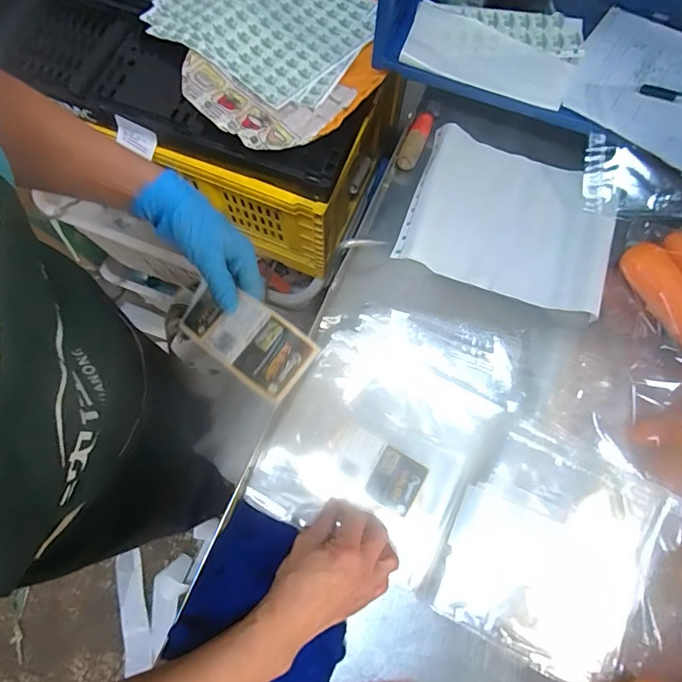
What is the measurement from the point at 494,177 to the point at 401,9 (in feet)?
0.769

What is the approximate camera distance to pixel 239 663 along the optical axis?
34.2cm

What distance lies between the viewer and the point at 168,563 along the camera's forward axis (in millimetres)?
1170

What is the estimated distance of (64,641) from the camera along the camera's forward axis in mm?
1101

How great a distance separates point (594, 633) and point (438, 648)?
144 millimetres

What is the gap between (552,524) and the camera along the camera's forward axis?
1.419 ft

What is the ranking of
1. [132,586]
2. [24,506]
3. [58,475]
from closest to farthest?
[24,506]
[58,475]
[132,586]

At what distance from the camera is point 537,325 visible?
0.547 metres

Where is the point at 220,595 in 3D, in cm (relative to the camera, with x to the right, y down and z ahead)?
(-11.1, 23.3, 42.1)

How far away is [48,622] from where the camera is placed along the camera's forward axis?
1.115 meters

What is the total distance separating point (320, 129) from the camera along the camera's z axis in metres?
0.611

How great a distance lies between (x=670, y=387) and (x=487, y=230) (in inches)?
10.71

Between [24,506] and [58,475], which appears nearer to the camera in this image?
[24,506]

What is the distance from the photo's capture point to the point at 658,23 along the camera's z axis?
0.631 m

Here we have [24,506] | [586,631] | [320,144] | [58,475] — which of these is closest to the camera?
[24,506]

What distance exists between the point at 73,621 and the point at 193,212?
3.852 ft

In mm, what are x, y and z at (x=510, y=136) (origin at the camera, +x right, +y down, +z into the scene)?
(228, -275, 616)

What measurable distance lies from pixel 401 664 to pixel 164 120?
0.714 metres

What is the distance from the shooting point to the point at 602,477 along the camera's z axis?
438mm

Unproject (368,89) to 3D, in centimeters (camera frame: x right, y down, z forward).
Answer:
(3.8, -33.8, 61.8)

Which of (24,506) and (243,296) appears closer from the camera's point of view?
(24,506)

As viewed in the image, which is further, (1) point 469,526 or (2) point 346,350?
(2) point 346,350

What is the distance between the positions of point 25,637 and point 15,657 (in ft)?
0.140
